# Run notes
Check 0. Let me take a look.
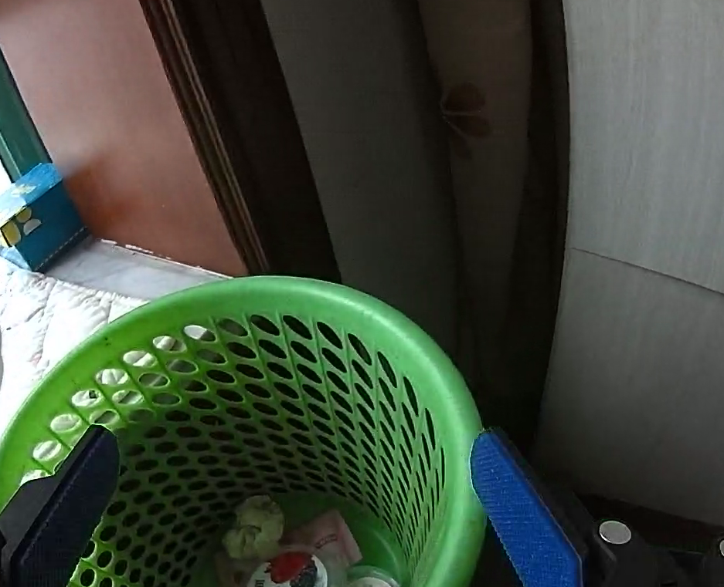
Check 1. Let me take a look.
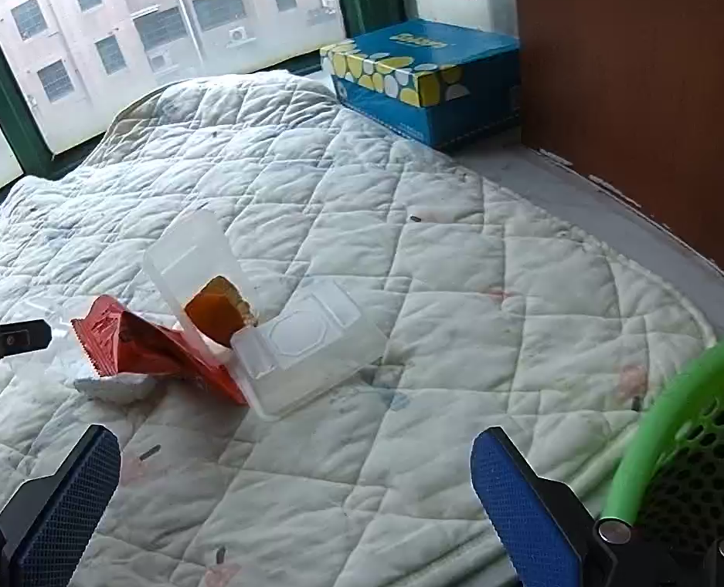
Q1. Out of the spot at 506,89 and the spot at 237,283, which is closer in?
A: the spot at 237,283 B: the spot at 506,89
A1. A

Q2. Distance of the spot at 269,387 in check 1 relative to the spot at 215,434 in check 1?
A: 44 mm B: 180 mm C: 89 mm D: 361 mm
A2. A

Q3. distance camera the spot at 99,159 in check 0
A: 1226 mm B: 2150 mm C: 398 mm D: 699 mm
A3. C

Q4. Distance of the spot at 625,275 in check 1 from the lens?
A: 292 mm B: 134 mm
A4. A

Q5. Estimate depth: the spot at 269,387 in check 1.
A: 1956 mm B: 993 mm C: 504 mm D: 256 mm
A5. D

